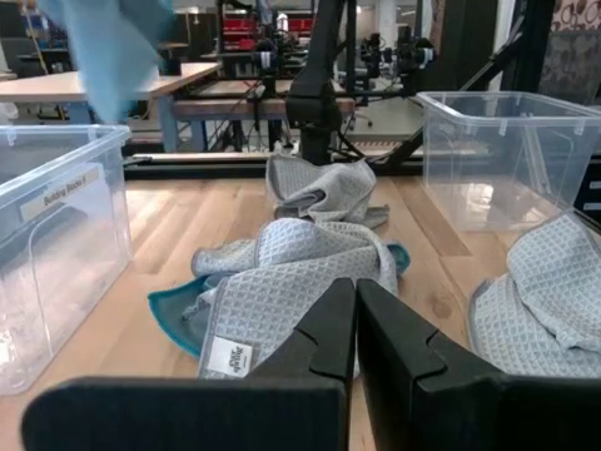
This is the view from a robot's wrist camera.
Query: i need the depth for pixel <236, 276>
Use m. Number only.
Result: 0.321
Query: closer to camera: pixel <481, 297> or pixel <9, 411>?
Result: pixel <9, 411>
Query: Is pixel <227, 264> or pixel <585, 351> the nearer one?
Result: pixel <585, 351>
Query: Which is the far one, pixel <107, 209> or pixel <229, 298>?
Result: pixel <107, 209>
Query: Let me check the distance from pixel <107, 209> to pixel <227, 264>. Use m. Number only.
Result: 0.145
